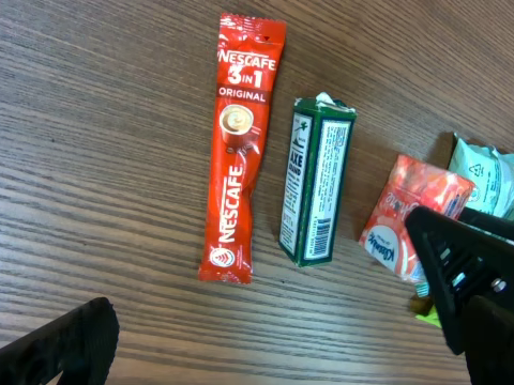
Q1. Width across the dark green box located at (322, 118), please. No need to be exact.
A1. 3 centimetres

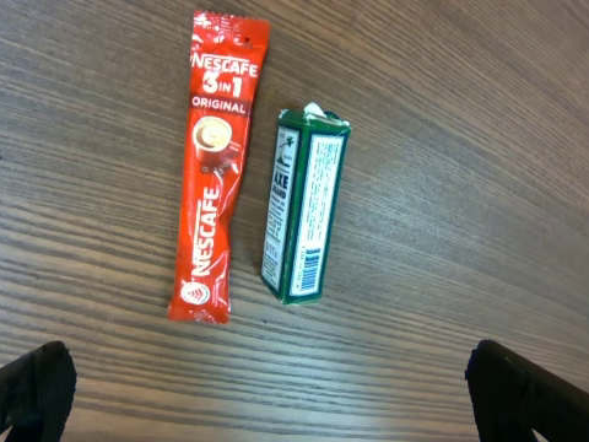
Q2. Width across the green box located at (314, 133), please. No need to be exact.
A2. 3 centimetres

